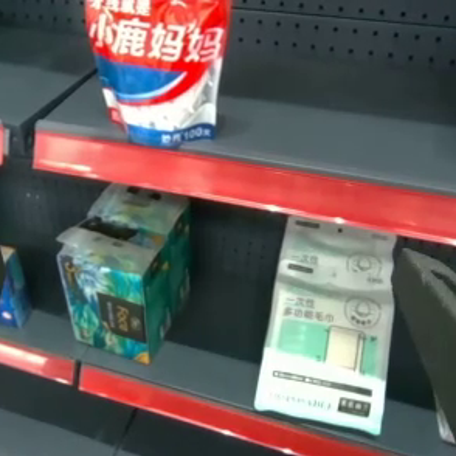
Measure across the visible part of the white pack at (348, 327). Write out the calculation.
True size ≈ 16.5 cm
Edge pixels: (271, 314), (390, 335)
Size in pixels = √((390 − 271)² + (335 − 314)²) = 121 px
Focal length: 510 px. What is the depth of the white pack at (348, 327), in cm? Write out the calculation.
Distance = focal length × true size ÷ size in pixels = 510 × 16.5 ÷ 121 = 69.5 cm
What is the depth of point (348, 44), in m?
0.63
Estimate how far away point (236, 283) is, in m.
0.88
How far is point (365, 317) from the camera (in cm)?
71.1
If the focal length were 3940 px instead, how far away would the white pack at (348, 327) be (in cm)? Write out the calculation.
Distance = focal length × true size ÷ size in pixels = 3940 × 16.5 ÷ 121 = 537.3 cm
